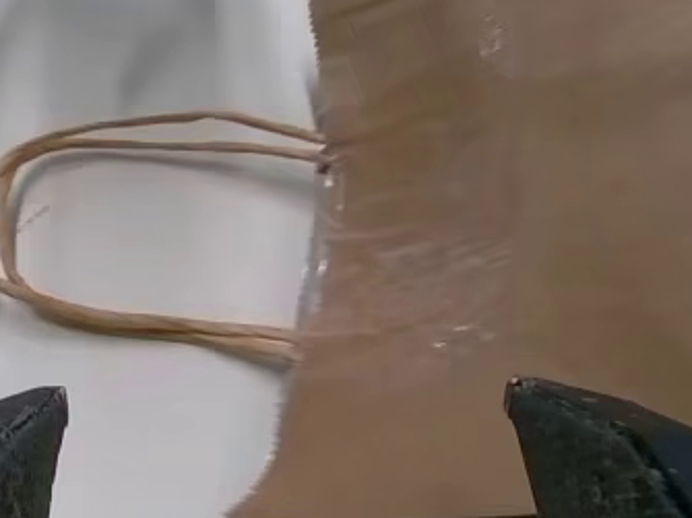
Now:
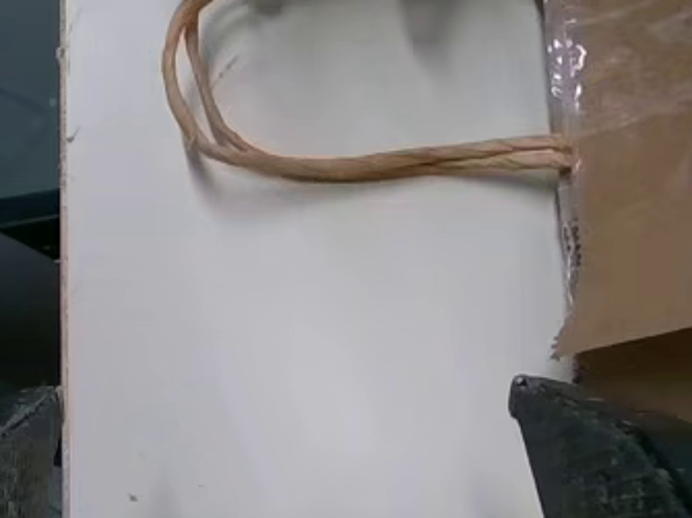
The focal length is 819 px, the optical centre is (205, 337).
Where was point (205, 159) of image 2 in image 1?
out of view
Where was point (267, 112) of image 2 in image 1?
[57, 263]
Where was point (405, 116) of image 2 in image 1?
[177, 289]
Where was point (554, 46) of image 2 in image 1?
[320, 249]
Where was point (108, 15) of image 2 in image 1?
out of view
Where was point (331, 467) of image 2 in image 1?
out of view
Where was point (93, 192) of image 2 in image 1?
out of view
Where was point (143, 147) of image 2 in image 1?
out of view
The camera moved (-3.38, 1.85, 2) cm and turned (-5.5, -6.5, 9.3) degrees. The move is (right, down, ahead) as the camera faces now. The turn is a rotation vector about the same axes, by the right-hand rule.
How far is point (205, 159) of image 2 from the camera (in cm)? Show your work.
In image 1: out of view, so can't triangulate
Depth by eye ≈ 19.3 cm
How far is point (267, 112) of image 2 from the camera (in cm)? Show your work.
In image 1: (57, 263)
Lens distortion: small
With the camera's turn undone = (57, 263) rotated by (5.5, 6.5, -9.3) degrees = (134, 202)
Parallax in x = 134 - 267 = -133 px
Pixels from centre = 134 - 205 = -71 px
Depth = (focal length * move right - pixels from centre * move ahead) / parallax = (819 * (-3.38) - (-71) * 2) / (-133) = (-2768.22 - (-142)) / (-133) = -2626.22 / (-133) = 19.7 cm
